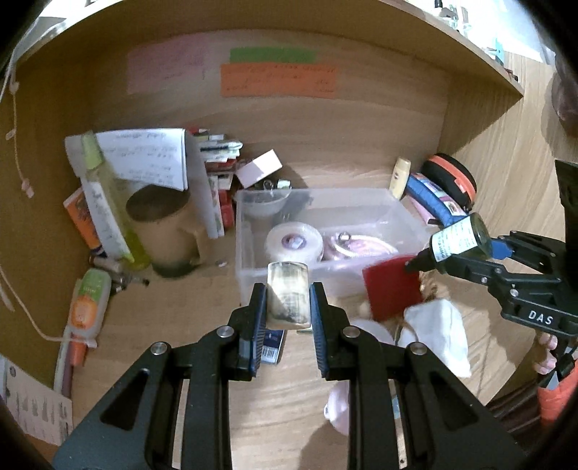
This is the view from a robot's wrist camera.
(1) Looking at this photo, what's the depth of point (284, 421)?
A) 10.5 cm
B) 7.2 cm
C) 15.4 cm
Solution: C
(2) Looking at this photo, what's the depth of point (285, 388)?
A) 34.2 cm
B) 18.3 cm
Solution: B
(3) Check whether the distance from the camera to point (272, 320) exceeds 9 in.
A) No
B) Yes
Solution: A
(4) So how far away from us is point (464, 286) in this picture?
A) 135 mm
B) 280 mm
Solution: B
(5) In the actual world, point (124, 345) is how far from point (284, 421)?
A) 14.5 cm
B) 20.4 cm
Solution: B
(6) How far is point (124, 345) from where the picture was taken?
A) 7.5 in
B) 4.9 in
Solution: A
